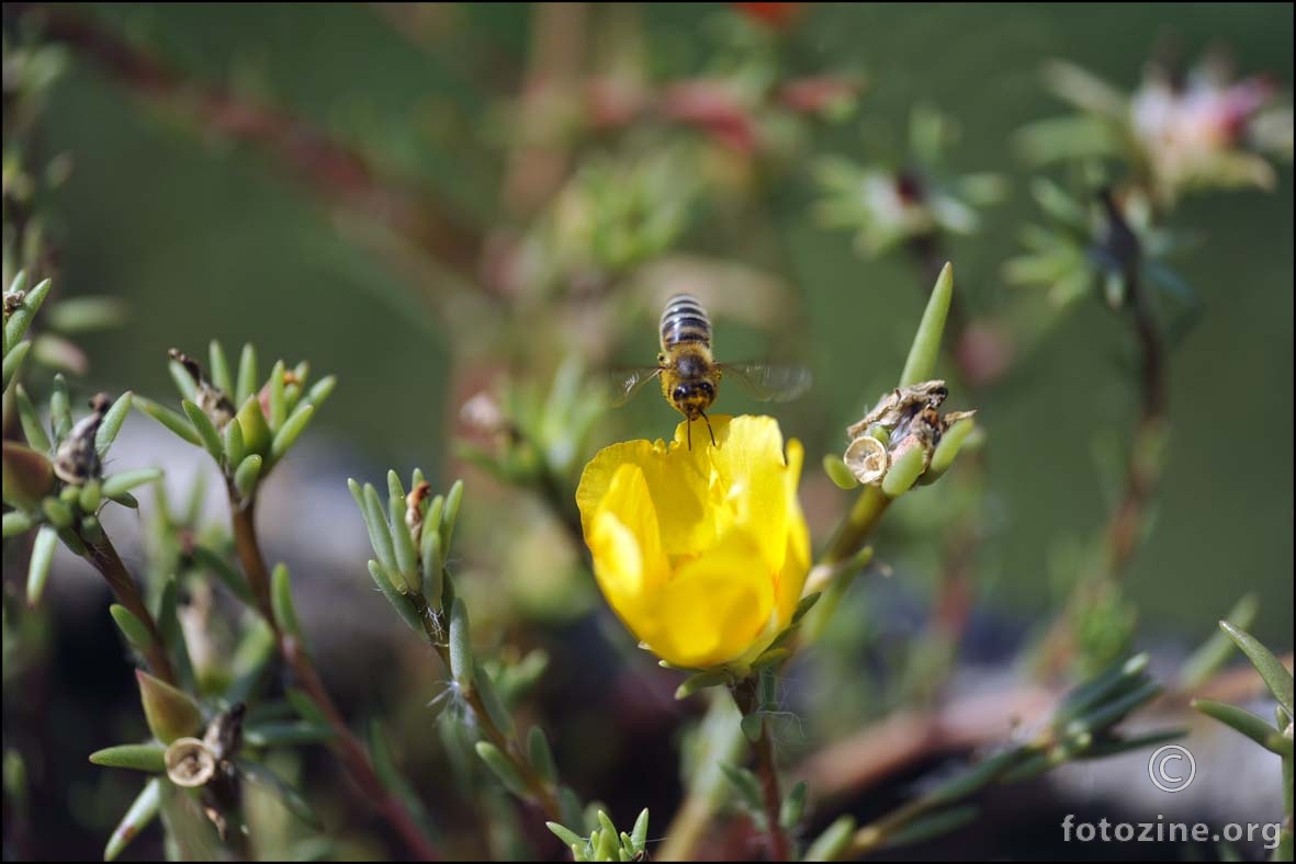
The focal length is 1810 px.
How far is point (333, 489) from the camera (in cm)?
27.8
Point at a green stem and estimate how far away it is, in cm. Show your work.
Position in the image: (486, 723)
Endpoints: (408, 597), (556, 819)
Apparent size = sqrt((556 - 408)^2 + (819 - 597)^2) = 267 px
Actual size: about 2.3 cm
Depth = focal length * actual size / apparent size = 1810 * 2.3 / 267 = 15.6 cm
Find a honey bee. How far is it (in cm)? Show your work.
Position in the image: (702, 368)
Endpoints: (630, 371), (803, 391)
Apparent size = sqrt((803 - 630)^2 + (391 - 371)^2) = 174 px
Actual size: about 1.8 cm
Depth = focal length * actual size / apparent size = 1810 * 1.8 / 174 = 18.7 cm
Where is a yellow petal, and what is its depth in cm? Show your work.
Position in the image: (793, 543)
Endpoints: (786, 625), (797, 441)
Apparent size = sqrt((797 - 786)^2 + (625 - 441)^2) = 184 px
Actual size: about 1.5 cm
Depth = focal length * actual size / apparent size = 1810 * 1.5 / 184 = 14.8 cm
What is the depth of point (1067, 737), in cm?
16.8
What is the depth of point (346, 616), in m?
0.249
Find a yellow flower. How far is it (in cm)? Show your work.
Position in the image: (699, 541)
Endpoints: (680, 423), (720, 662)
Apparent size = sqrt((720 - 680)^2 + (662 - 423)^2) = 242 px
Actual size: about 2.0 cm
Depth = focal length * actual size / apparent size = 1810 * 2.0 / 242 = 15.0 cm
